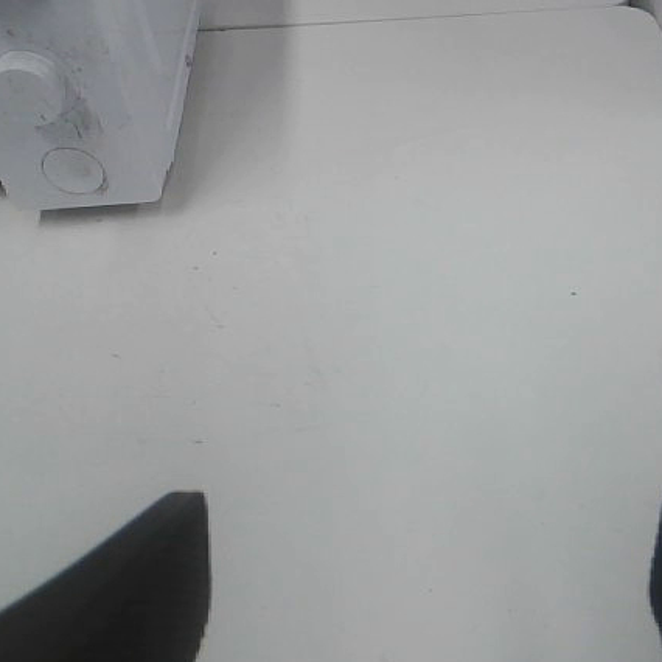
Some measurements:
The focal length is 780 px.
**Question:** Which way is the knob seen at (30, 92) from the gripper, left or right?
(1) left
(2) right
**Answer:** 1

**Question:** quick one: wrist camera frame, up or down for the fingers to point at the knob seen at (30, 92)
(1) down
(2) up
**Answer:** 2

